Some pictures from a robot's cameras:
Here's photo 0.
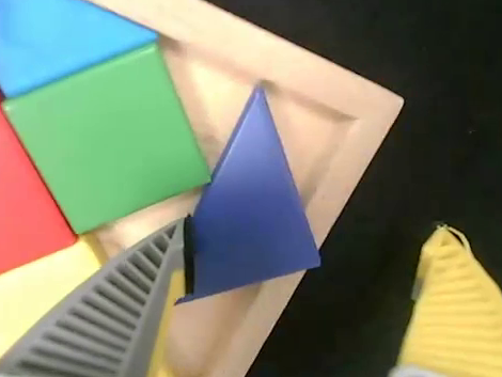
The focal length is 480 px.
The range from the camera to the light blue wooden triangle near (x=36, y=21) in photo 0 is ten centimetres.
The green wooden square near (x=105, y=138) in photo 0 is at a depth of eleven centimetres.
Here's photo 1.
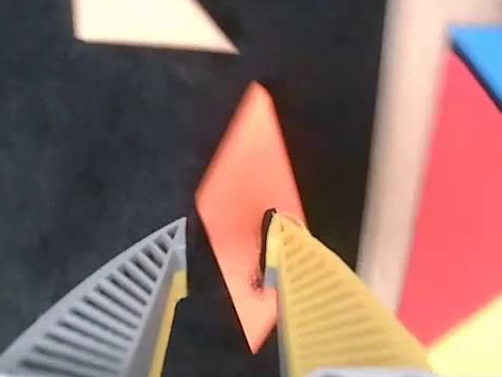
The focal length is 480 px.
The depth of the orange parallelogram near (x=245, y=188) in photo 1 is thirteen centimetres.
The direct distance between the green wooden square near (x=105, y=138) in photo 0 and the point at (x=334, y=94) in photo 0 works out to six centimetres.
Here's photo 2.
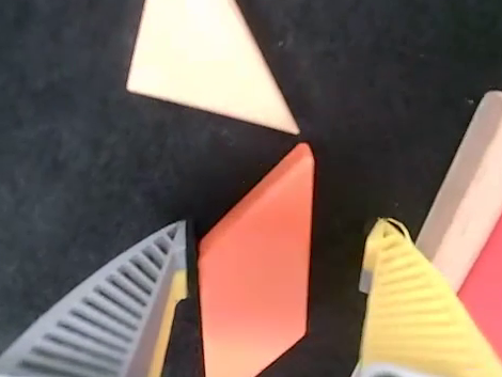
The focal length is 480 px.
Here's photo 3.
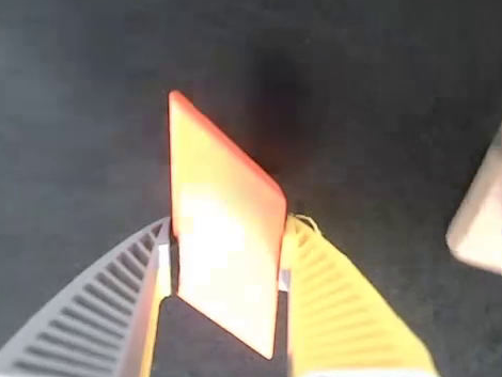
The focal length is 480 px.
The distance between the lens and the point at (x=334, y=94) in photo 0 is twelve centimetres.
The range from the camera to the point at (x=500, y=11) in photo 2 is ten centimetres.
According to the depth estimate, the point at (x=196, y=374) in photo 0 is sixteen centimetres from the camera.
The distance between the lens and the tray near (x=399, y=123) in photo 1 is thirteen centimetres.
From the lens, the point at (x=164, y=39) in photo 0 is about eleven centimetres away.
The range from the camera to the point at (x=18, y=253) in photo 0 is twelve centimetres.
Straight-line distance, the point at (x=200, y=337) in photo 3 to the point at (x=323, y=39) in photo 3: ten centimetres.
